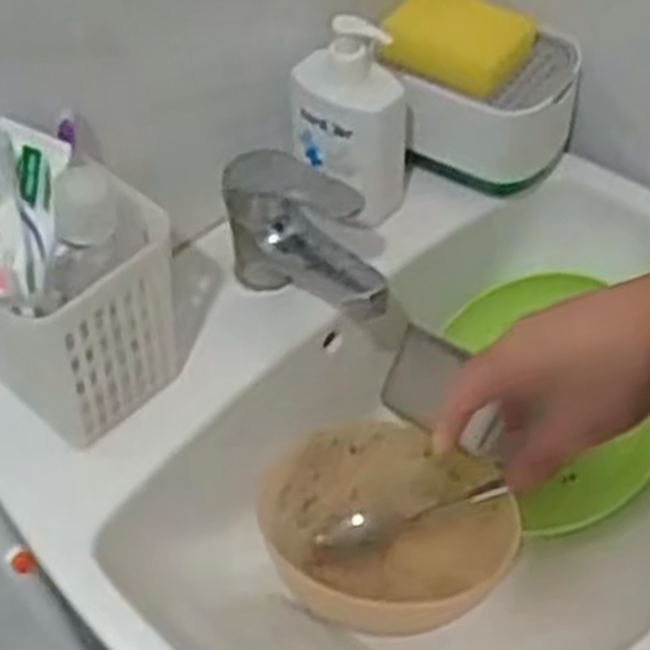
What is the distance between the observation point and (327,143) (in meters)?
0.77

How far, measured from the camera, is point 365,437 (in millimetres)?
799

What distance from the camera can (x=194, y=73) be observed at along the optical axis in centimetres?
79.8

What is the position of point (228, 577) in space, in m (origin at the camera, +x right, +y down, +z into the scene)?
(-0.064, 0.167, 0.755)

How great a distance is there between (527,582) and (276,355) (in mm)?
223

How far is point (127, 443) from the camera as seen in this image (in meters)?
0.70

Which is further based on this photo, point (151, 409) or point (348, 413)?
point (348, 413)

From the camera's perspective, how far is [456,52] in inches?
31.15

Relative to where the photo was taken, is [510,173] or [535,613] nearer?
[535,613]

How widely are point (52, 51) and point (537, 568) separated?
1.505ft

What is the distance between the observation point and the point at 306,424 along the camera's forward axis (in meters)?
0.79

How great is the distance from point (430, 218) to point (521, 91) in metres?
0.11

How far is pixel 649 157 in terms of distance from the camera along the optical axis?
0.83 m

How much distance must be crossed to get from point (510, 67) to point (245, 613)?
0.41 metres

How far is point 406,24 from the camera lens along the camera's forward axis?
0.77 m

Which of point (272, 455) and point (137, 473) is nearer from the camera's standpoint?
point (137, 473)

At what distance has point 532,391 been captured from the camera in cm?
55.7

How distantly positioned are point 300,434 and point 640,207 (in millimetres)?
308

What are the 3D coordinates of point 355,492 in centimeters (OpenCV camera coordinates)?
(2.1, 11.6, 79.5)

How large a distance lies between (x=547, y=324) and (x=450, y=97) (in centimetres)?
26.1

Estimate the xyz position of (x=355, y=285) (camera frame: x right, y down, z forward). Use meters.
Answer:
(0.018, -0.024, 0.698)
